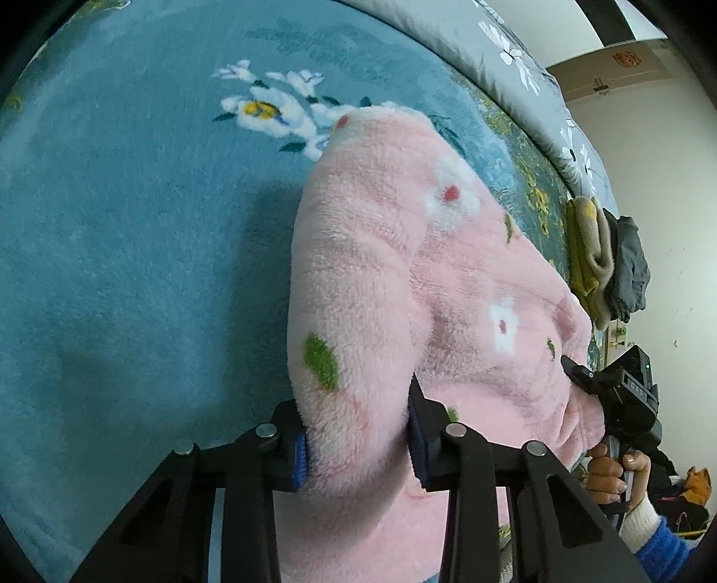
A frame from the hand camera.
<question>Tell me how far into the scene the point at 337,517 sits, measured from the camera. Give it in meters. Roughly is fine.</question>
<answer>0.08 m</answer>
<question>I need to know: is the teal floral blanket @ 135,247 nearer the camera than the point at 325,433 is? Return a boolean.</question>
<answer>false</answer>
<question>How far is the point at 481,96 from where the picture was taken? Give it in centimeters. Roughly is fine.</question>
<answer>28 cm</answer>
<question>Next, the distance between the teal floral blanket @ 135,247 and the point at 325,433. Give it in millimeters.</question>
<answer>128 mm</answer>
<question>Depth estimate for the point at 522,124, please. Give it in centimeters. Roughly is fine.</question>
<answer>38 cm</answer>
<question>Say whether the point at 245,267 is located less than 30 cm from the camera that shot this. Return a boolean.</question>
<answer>true</answer>
